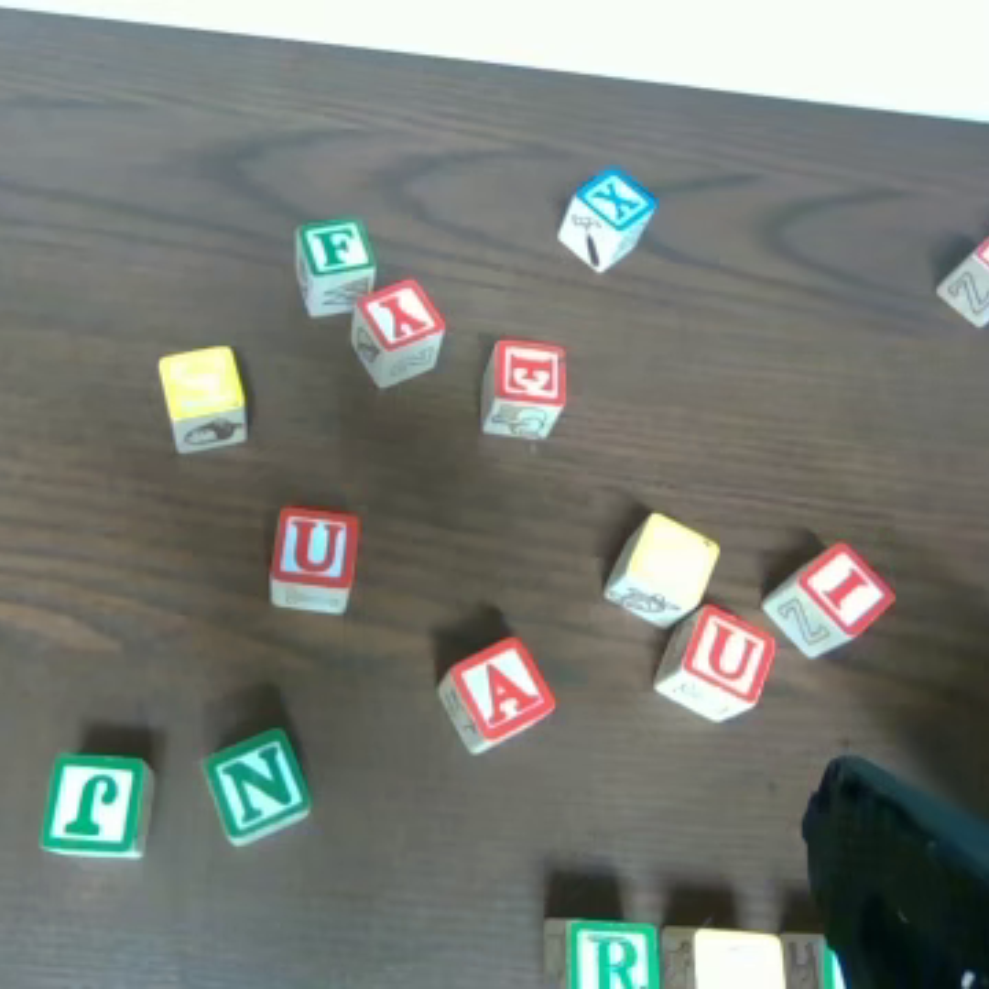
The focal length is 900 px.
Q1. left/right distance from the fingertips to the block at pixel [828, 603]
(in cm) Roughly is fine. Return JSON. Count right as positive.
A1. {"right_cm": 18}

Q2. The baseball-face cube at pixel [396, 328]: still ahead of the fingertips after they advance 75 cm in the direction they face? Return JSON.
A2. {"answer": false}

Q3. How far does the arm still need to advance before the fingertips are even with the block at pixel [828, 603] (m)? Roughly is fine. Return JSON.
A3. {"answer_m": 0.22}

